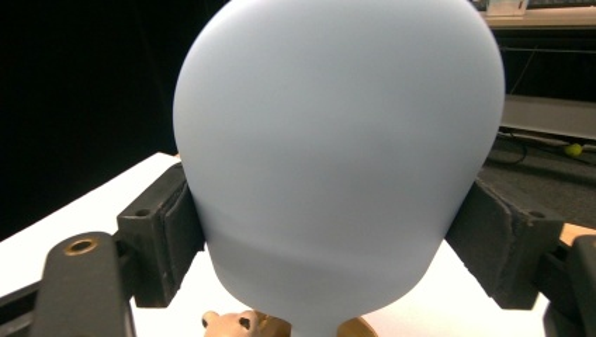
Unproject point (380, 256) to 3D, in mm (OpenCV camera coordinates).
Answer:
(21, 23, 79)

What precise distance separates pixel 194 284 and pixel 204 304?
25 mm

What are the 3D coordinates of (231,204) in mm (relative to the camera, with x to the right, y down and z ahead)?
(-16, 9, 74)

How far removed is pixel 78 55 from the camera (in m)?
0.91

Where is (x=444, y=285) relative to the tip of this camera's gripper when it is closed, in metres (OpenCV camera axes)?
(0.114, 0.092, 0.141)

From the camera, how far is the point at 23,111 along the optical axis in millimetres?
817

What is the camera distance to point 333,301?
0.09 m

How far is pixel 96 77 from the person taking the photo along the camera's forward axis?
3.187ft

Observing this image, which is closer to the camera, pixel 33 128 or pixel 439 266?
pixel 439 266

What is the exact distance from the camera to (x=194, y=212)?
86mm

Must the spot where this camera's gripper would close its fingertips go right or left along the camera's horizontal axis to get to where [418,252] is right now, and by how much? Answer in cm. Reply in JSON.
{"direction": "right", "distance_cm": 2.4}

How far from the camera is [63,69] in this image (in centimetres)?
88.3

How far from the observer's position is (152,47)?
44.30 inches

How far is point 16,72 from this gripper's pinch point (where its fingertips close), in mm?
1034

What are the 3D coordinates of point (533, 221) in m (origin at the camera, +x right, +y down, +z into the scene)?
(0.051, 0.011, 0.065)

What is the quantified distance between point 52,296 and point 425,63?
7.7cm

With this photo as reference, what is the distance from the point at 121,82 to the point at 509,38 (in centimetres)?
120.1

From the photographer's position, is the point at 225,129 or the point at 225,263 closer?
the point at 225,129

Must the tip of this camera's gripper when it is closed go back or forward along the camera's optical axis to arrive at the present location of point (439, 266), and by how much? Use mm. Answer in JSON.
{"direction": "forward", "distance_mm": 157}

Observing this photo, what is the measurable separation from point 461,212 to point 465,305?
19.6 centimetres

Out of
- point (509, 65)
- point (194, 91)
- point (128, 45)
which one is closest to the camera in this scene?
point (194, 91)

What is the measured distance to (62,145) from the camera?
3.019 feet

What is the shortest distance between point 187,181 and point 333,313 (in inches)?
2.27

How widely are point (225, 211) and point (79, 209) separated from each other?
40.9cm

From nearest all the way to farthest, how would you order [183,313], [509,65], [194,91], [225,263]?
[194,91] < [225,263] < [183,313] < [509,65]

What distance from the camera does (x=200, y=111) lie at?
0.07 m
